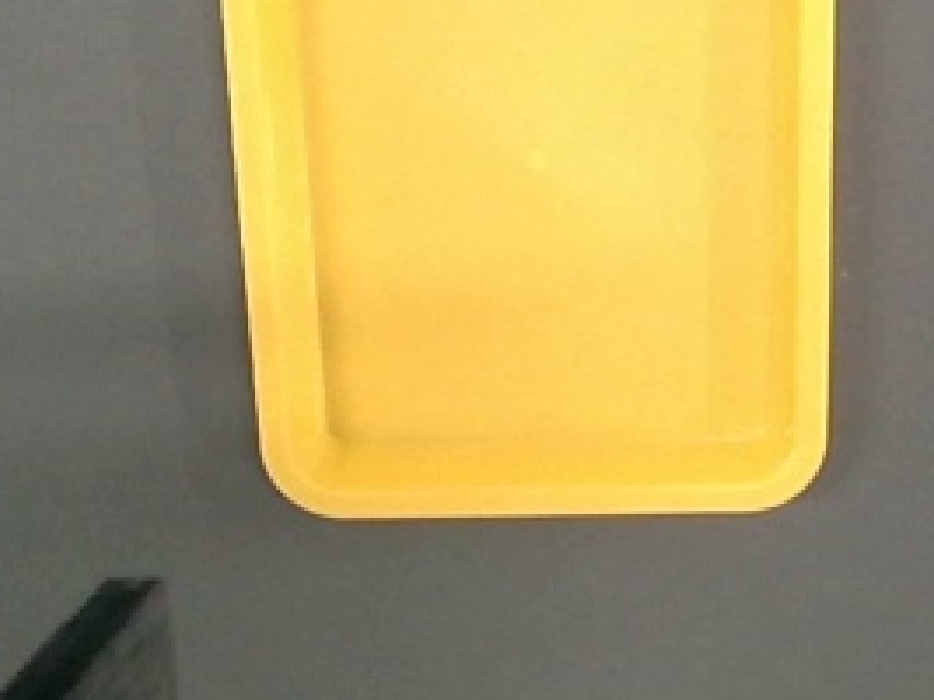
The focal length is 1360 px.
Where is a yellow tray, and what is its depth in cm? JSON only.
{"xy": [533, 19], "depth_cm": 61.8}
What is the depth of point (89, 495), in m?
0.673
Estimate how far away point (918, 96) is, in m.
0.629
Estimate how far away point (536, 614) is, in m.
0.687
